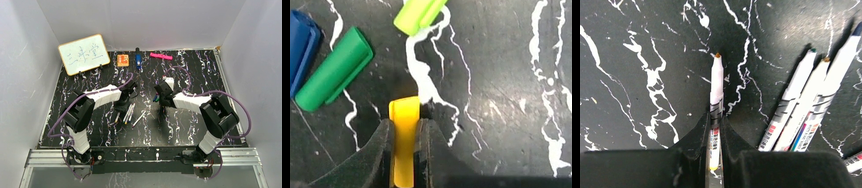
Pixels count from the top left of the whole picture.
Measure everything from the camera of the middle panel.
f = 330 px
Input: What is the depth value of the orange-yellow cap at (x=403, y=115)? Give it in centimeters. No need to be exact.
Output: Estimated at 14 cm.
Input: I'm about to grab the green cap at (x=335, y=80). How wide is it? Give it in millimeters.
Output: My estimate is 14 mm.
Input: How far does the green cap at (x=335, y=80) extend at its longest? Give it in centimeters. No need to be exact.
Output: I make the green cap at (x=335, y=80) about 4 cm.
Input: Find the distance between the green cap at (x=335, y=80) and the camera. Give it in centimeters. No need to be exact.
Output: Roughly 14 cm.
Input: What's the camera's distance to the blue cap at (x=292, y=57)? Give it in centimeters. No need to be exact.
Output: The camera is 14 cm from the blue cap at (x=292, y=57).
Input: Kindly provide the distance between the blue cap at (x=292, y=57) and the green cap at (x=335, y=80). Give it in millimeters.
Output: Somewhere around 20 mm.
